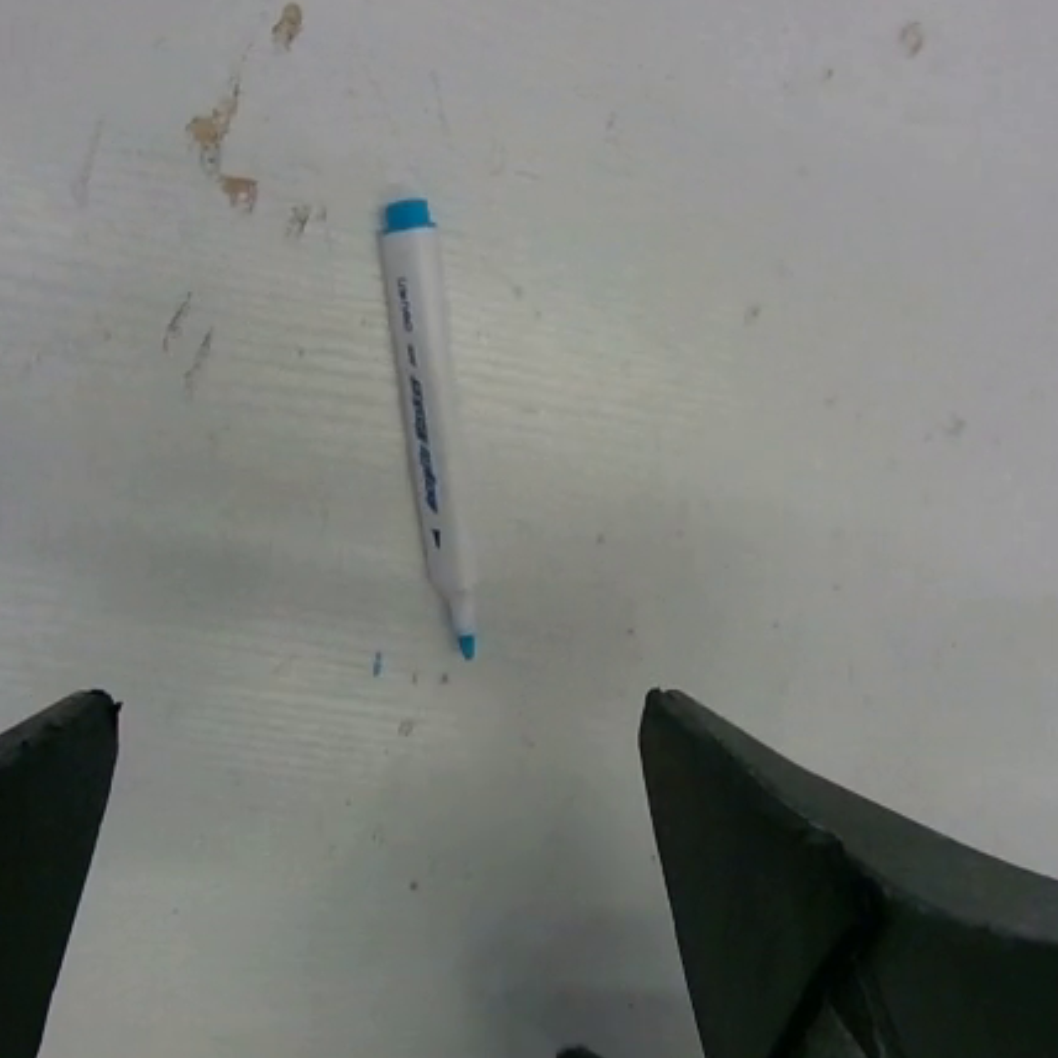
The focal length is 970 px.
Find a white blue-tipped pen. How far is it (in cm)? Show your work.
Pixel: (414, 268)
Endpoints: (402, 199), (465, 657)
Size in pixels = sqrt((465 - 402)^2 + (657 - 199)^2) = 462 px
Real size: about 11.2 cm
Depth = focal length * real size / size in pixels = 970 * 11.2 / 462 = 23.5 cm
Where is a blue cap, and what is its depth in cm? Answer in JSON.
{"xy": [404, 216], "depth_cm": 22.4}
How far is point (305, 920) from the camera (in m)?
0.26
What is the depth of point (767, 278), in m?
0.25
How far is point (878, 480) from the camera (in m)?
0.27
